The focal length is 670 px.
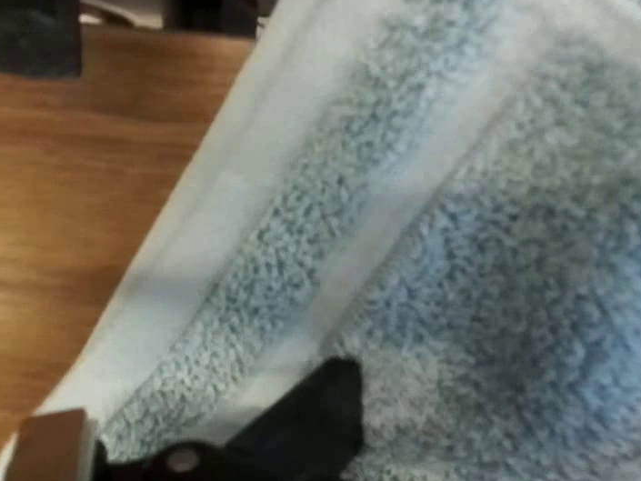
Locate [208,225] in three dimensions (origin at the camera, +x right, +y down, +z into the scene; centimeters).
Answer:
(-2.2, -0.3, 14.0)

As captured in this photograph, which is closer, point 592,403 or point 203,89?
point 592,403

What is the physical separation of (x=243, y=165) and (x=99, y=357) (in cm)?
5.4

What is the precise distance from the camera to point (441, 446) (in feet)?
0.443

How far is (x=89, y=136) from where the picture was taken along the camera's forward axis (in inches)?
5.88

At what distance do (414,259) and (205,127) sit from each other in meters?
0.051

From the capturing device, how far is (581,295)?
12.1 centimetres

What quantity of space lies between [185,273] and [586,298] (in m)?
0.081

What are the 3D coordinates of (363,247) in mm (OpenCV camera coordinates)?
(9, 1, 133)

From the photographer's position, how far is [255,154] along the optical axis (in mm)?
135

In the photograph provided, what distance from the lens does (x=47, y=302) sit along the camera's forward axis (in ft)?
0.518

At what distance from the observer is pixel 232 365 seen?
143mm

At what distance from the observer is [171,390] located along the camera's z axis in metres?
0.146

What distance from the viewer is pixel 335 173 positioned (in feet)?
0.429

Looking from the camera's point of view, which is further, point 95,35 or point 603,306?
point 95,35

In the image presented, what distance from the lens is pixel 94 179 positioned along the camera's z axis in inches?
5.94

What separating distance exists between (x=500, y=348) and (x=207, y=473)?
0.062 m

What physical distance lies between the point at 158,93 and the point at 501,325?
0.085 metres

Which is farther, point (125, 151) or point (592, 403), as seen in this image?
point (125, 151)

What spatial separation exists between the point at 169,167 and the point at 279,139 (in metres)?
0.028

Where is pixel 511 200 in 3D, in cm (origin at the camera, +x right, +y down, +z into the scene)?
(3.6, -0.8, 12.4)
